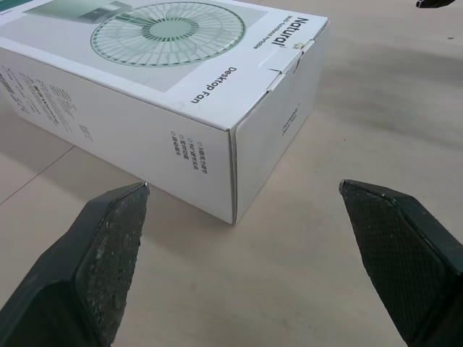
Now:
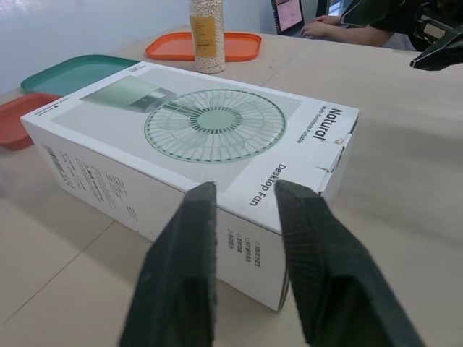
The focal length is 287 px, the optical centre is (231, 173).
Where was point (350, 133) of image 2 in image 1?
[313, 40]
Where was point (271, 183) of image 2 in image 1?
[217, 84]
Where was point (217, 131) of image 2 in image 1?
[169, 39]
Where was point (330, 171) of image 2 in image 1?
[283, 73]
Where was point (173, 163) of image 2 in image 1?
[117, 67]
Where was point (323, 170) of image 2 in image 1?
[275, 71]
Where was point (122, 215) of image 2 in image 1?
[79, 138]
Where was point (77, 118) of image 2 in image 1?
[18, 28]
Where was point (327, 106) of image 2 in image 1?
[293, 16]
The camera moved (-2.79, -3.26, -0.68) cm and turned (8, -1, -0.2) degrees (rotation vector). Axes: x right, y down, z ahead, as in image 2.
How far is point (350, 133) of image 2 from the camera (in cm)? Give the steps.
In image 1: (313, 40)
Lens distortion: small
With the camera's turn undone = (313, 40) rotated by (-8, 1, 0.2) degrees = (314, 86)
Disparity in y = 86 - 133 = -47 px
Pixels from centre = 86 - 173 = -87 px
Depth = (focal length * move down - pixels from centre * move ahead) / disparity = (287 * (-3.26) - (-87) * (-0.68)) / (-47) = (-935.62 - 59.16) / (-47) = -994.78 / (-47) = 21.2 cm
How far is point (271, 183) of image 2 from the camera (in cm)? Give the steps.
In image 1: (217, 84)
Lens distortion: small
With the camera's turn undone = (217, 84) rotated by (-8, 1, 0.2) degrees = (223, 126)
Disparity in y = 126 - 183 = -57 px
Pixels from centre = 126 - 173 = -47 px
Depth = (focal length * move down - pixels from centre * move ahead) / disparity = (287 * (-3.26) - (-47) * (-0.68)) / (-57) = (-935.62 - 31.96) / (-57) = -967.58 / (-57) = 17.0 cm
